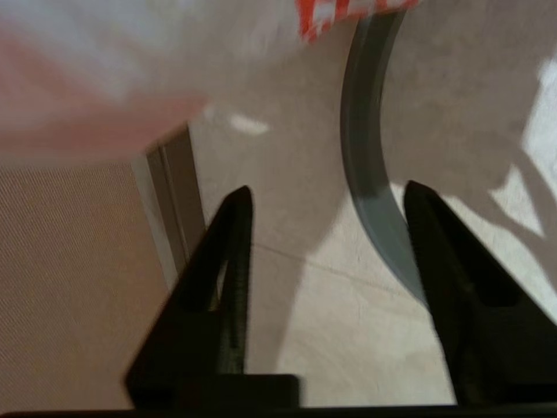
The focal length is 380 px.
Does pixel column 49, row 202 appear closer to the camera than pixel column 158, row 289 in this picture?
A) No
B) Yes
B)
Which is the closer of the two, pixel column 237, row 96 or pixel column 516, row 53?
A) pixel column 516, row 53
B) pixel column 237, row 96
A)
Give me the range from the camera to pixel column 80, row 315.
A) 23.2 centimetres
B) 37.7 centimetres
A)
